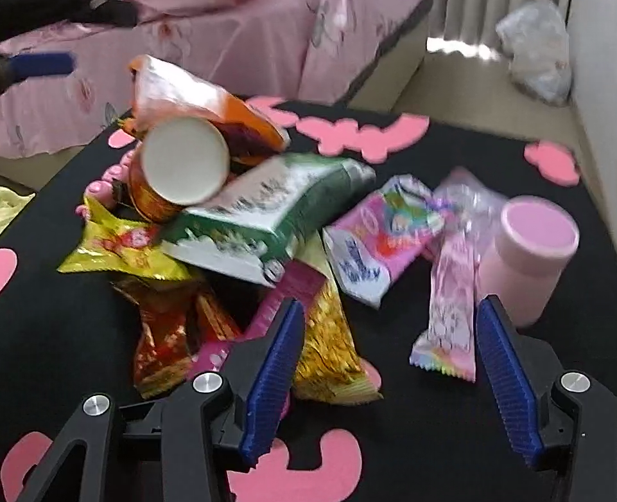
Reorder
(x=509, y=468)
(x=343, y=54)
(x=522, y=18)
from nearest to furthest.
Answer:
(x=509, y=468)
(x=343, y=54)
(x=522, y=18)

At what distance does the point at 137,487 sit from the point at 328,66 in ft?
2.067

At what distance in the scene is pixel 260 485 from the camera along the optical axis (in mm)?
170

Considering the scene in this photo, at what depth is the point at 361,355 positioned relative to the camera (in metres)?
0.221

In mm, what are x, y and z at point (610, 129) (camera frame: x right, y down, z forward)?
(917, -361, 917)

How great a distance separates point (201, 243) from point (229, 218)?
0.020 metres

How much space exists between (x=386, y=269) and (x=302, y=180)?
7.6cm

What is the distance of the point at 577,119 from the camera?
1.247m

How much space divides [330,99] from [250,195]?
0.506 m

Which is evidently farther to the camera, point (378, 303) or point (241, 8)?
point (241, 8)

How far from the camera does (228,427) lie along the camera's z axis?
0.245 feet

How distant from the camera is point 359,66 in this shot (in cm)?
79.3

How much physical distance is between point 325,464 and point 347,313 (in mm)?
95

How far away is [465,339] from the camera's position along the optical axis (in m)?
0.206

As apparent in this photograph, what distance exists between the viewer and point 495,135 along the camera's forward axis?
39.3cm

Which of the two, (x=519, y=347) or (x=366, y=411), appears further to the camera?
(x=366, y=411)

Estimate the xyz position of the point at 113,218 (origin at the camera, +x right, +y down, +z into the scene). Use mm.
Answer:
(-140, -19, 259)

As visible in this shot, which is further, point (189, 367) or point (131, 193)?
point (131, 193)

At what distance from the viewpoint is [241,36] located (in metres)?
0.496

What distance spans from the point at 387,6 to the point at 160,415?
41.45 inches

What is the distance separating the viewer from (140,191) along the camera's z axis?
23.7 centimetres

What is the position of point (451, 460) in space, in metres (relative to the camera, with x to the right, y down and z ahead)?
(0.066, 0.109, 0.173)

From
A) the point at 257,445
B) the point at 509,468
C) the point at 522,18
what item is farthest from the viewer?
the point at 522,18
